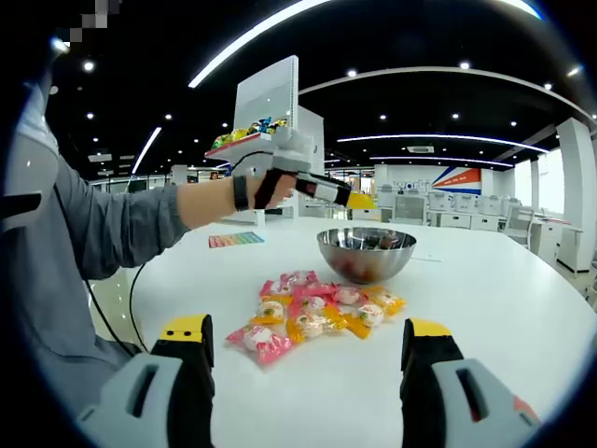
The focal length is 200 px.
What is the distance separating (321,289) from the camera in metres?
0.30

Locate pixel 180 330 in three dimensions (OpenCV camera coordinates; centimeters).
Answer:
(-6.2, 5.2, 7.1)

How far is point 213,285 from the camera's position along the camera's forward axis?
1.171ft

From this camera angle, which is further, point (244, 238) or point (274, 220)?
point (274, 220)

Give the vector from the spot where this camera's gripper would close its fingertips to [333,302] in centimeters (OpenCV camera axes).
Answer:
(2.9, 6.4, 15.7)

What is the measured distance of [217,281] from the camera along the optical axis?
0.38 meters

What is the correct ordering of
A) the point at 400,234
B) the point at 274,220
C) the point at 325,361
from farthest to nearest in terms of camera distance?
the point at 274,220 → the point at 400,234 → the point at 325,361

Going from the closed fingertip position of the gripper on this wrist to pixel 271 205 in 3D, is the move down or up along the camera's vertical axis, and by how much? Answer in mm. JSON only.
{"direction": "up", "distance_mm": 88}

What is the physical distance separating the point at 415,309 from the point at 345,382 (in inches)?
6.96

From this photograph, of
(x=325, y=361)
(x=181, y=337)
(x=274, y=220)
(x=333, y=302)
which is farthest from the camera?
(x=274, y=220)

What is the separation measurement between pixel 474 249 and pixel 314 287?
0.60 meters

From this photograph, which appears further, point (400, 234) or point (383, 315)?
point (400, 234)

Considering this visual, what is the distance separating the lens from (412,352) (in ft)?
0.21

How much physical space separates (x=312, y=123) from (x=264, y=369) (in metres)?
3.87

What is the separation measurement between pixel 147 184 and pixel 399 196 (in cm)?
740.2

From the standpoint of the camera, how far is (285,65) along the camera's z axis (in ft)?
3.93

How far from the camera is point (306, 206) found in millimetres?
3092

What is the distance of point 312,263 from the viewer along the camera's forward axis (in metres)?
0.49

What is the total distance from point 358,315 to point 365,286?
11.7 centimetres

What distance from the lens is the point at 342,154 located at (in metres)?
5.47

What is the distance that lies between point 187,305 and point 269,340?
179 millimetres

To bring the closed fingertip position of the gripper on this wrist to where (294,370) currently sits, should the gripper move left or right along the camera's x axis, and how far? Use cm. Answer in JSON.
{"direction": "left", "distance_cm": 2.5}

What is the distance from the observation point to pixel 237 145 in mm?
1153

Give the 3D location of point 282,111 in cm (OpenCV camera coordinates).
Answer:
(-18.5, -84.1, 127.7)

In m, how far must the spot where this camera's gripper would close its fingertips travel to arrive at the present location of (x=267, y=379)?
0.11

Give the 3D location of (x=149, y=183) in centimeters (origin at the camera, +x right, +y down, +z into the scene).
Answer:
(-554.6, -147.1, 517.1)

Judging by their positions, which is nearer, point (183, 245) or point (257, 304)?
point (257, 304)
